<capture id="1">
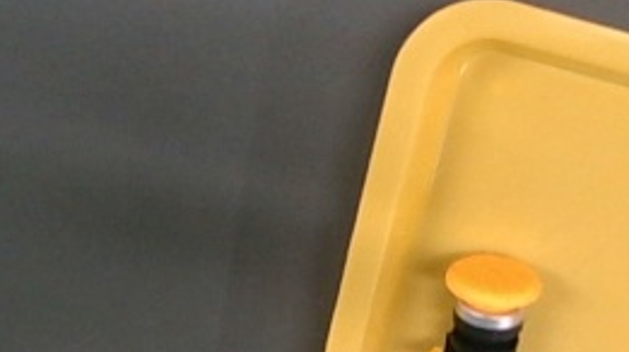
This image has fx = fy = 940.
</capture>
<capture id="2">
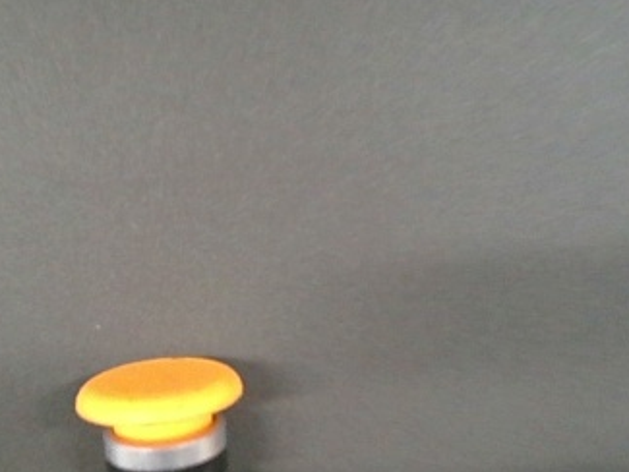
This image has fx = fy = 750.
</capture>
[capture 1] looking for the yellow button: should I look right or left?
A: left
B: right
B
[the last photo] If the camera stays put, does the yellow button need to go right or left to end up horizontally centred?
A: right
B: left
A
